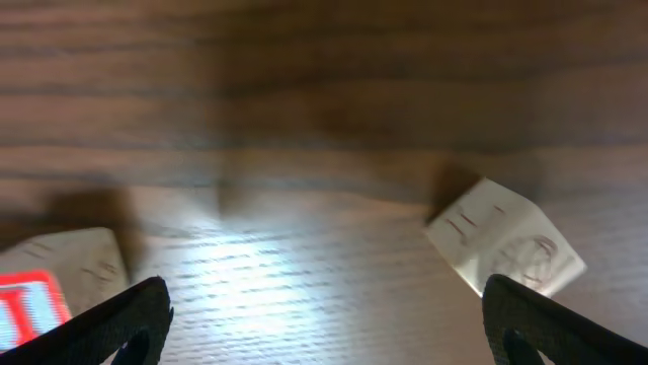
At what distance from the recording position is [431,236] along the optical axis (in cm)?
12.0

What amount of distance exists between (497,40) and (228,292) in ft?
0.45

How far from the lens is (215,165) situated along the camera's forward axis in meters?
0.12

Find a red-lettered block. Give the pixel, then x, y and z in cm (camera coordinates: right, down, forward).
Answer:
[46,289], at (-8.5, 3.3, 10.0)

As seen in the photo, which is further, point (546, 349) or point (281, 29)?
point (281, 29)

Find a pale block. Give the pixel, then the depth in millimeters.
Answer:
(505, 248), 98 millimeters

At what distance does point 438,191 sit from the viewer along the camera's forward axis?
125 mm

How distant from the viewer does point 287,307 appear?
13.5cm

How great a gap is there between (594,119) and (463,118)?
0.05 meters

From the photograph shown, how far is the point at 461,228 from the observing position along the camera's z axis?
11.0cm

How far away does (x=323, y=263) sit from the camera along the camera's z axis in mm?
131

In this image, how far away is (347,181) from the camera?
0.404 ft

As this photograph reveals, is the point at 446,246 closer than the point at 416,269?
Yes

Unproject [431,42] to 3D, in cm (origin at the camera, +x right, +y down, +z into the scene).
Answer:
(3.8, -4.7, 11.2)

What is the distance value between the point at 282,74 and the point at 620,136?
0.417 feet

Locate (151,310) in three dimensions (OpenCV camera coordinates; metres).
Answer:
(-0.046, 0.035, 0.088)

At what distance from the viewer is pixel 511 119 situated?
119mm

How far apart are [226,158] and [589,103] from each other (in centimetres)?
13.4
